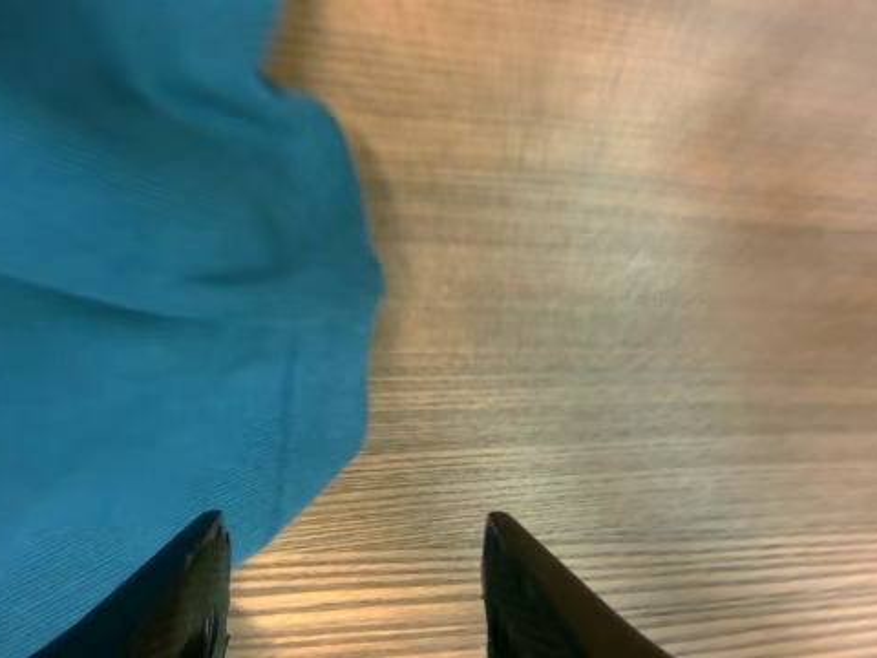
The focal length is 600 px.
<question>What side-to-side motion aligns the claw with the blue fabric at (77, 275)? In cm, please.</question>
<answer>Left: 7.2 cm</answer>
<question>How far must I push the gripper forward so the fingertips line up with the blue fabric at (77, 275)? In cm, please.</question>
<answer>Approx. 7.0 cm</answer>
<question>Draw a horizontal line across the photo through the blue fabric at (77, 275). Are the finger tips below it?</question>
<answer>Yes</answer>
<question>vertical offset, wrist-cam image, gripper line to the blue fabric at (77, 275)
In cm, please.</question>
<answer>Up: 1.9 cm</answer>
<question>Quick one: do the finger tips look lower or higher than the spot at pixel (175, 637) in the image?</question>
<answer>Higher</answer>
